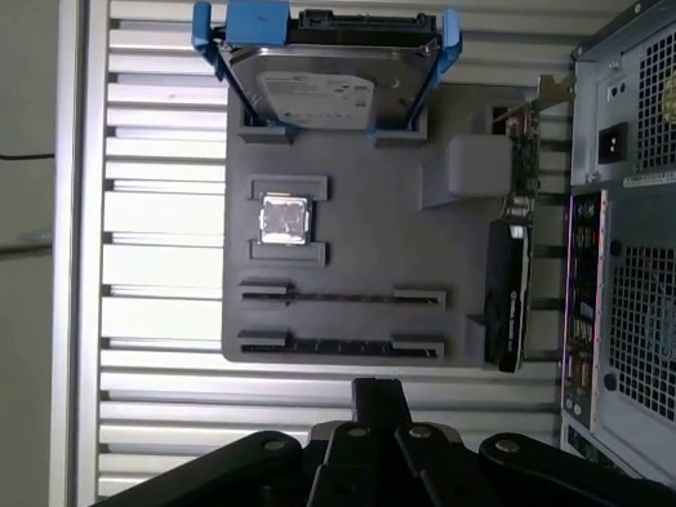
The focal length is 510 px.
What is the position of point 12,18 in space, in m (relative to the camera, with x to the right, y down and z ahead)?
(-0.756, -0.544, 1.157)

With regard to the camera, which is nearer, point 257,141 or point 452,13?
point 452,13

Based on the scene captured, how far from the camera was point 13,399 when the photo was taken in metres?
1.183

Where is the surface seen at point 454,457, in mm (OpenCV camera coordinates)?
(23, 39, 99)

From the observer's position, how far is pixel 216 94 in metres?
0.373

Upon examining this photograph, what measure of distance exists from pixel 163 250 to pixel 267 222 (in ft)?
0.279

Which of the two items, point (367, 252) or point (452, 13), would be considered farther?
point (367, 252)

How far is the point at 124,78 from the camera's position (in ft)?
1.227

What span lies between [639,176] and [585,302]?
9.7cm

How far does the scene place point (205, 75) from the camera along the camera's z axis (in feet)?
1.221

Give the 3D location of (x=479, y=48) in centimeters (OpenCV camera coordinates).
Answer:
(10.5, -15.2, 37.1)

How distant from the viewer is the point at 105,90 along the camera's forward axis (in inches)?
14.72

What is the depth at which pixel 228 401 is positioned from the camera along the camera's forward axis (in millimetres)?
384

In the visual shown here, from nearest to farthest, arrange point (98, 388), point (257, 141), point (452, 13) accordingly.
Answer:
point (452, 13) → point (257, 141) → point (98, 388)

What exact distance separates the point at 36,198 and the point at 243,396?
41.02 inches

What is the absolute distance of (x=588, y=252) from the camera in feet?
1.110

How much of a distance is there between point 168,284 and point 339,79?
0.210 m

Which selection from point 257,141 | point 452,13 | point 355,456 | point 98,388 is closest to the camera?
point 355,456

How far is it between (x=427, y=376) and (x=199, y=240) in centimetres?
19.7

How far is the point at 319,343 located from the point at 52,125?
1.083m

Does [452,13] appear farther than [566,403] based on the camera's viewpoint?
No

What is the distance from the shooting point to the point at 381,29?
0.718 ft

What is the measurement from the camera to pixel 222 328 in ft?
1.226
